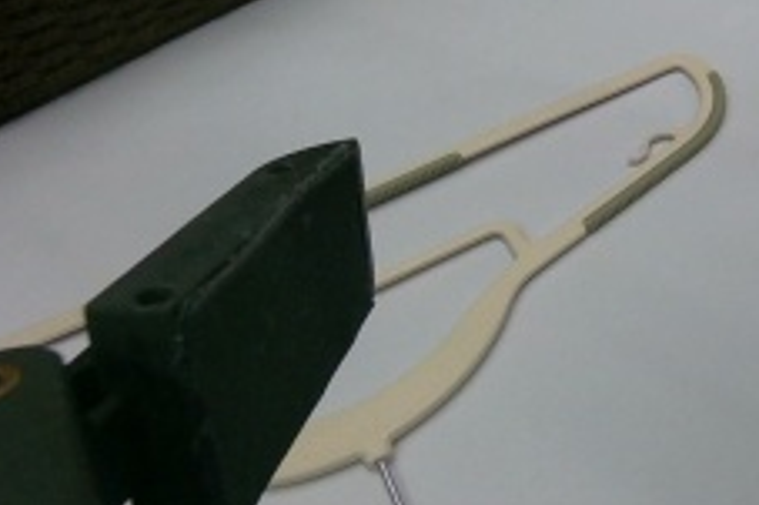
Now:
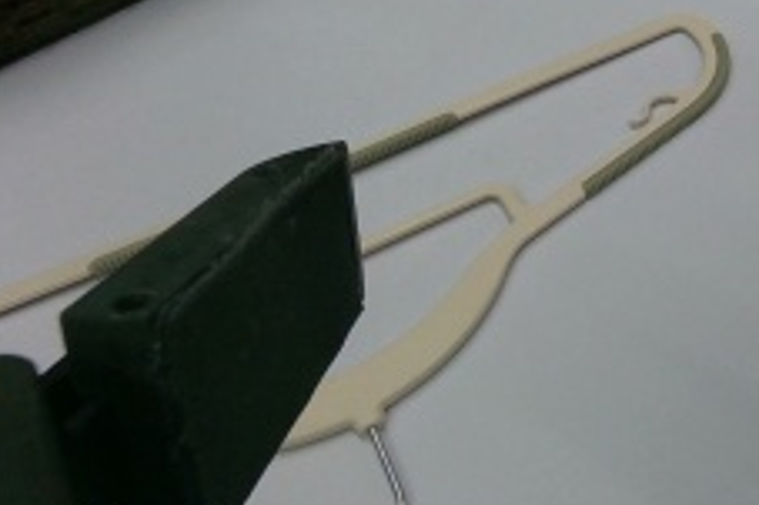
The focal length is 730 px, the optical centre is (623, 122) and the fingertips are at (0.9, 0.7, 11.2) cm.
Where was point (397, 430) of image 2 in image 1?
[405, 462]
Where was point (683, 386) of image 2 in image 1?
[682, 414]
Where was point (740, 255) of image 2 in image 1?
[737, 287]
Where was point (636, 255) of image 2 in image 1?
[636, 289]
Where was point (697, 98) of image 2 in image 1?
[694, 135]
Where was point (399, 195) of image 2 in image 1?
[407, 234]
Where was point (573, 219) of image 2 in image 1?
[575, 254]
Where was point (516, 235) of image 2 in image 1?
[520, 271]
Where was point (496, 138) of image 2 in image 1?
[500, 177]
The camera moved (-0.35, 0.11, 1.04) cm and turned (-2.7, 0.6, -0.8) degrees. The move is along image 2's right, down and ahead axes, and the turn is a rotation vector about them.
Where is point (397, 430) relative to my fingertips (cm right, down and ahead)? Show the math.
In image 1: (405, 462)
Lens distortion: small
Corrected for the turn = (405, 462) rotated by (2.7, -0.6, 0.8) degrees = (397, 419)
Disparity in y = 419 − 430 = -11 px
Pixels from centre = 419 − 122 = 297 px
Depth = (focal length × move down − pixels from centre × move ahead) ÷ disparity = (730 × 0.11 − 297 × 1.04) ÷ (-11) = (80.3 − 308.88) ÷ (-11) = -228.58 ÷ (-11) = 20.8 cm
Right of the camera = (x − centre x) × depth ÷ focal length = (397 − 623) × 20.8 ÷ 730 = -6.4 cm
Down from the camera = (y − centre y) × depth ÷ focal length = (430 − 122) × 20.8 ÷ 730 = 8.8 cm
Offset = (right, down, depth) − fingertips = (-6.4, 8.8, 20.8) − (0.9, 0.7, 11.2) = (-7.3, 8.1, 9.6) cm
Between the fingers? no
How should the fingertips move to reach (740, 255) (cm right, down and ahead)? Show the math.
In image 1: (737, 287)
Lens distortion: small
Corrected for the turn = (737, 287) rotated by (2.7, -0.6, 0.8) degrees = (726, 252)
Disparity in x = 726 − 740 = -14 px
Pixels from centre = 726 − 623 = 103 px
Depth = (focal length × move right − pixels from centre × move ahead) ÷ disparity = (730 × (-0.35) − 103 × 1.04) ÷ (-14) = (-255.5 − 107.12) ÷ (-14) = -362.62 ÷ (-14) = 25.9 cm
Right of the camera = (x − centre x) × depth ÷ focal length = (740 − 623) × 25.9 ÷ 730 = 4.2 cm
Down from the camera = (y − centre y) × depth ÷ focal length = (255 − 122) × 25.9 ÷ 730 = 4.7 cm
Offset = (right, down, depth) − fingertips = (4.2, 4.7, 25.9) − (0.9, 0.7, 11.2) = (3.3, 4.0, 14.7) cm
Between the fingers? no
